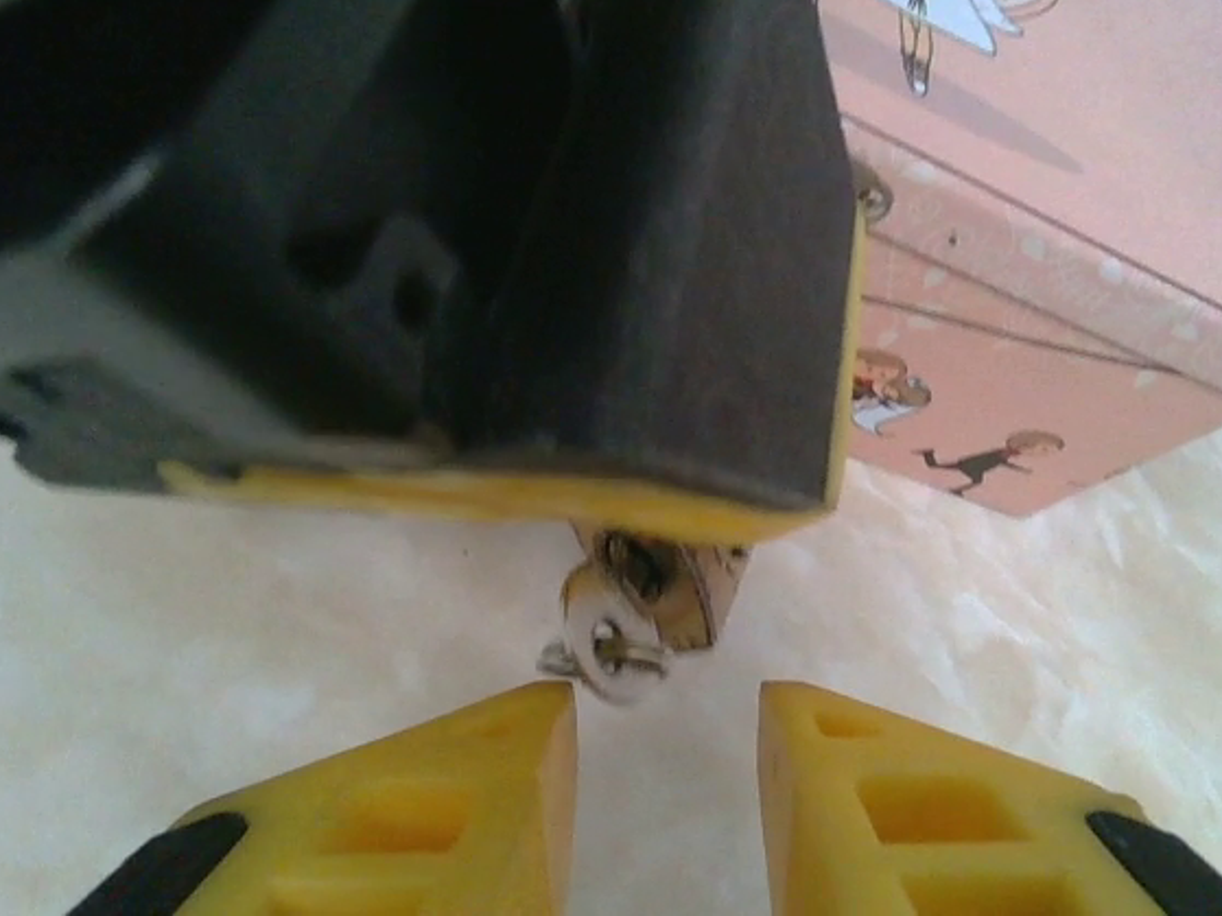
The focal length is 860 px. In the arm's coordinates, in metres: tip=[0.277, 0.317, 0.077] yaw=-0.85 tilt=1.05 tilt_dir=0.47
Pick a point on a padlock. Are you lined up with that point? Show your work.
Padlock: pixel (670, 584)
Going straight down, the gripper lands at: (508, 796)
Gap right in the picture ≈ -0.001 m
Gap up in the picture ≈ 0.016 m
Picture right, in the arm's axes = (cos(yaw), sin(yaw)) = (cos(-0.85), sin(-0.85)) = (0.660, -0.751)
Picture up, in the arm's axes = (-sin(yaw), cos(yaw)) = (0.751, 0.660)
Move = gap right × picture right + gap up × picture up = -0.001 × (0.660, -0.751) + 0.016 × (0.751, 0.660) = (0.011, 0.011) m
Goal = tip + move = (0.277, 0.317) + (0.011, 0.011) = (0.288, 0.328) m
Distance to move = √(0.011² + 0.011²) = 0.016 m
Lined up (within 0.02 m)? 0.016 < 0.02, so yes
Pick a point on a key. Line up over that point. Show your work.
Key: pixel (604, 656)
Going straight down, the gripper lands at: (508, 796)
Gap right in the picture ≈ -0.008 m (as if seen from straight overhead; perspective puts the point's pixel right of the landing spot)
Gap up in the picture ≈ 0.007 m
Picture right, in the arm's axes = (cos(yaw), sin(yaw)) = (cos(-0.85), sin(-0.85)) = (0.660, -0.751)
Picture up, in the arm's axes = (-sin(yaw), cos(yaw)) = (0.751, 0.660)
Move = gap right × picture right + gap up × picture up = -0.008 × (0.660, -0.751) + 0.007 × (0.751, 0.660) = (0.000, 0.011) m
Goal = tip + move = (0.277, 0.317) + (0.000, 0.011) = (0.277, 0.328) m
Distance to move = √(0.000² + 0.011²) = 0.011 m
Lined up before moving (within 0.02 m)? 0.011 < 0.02, so yes
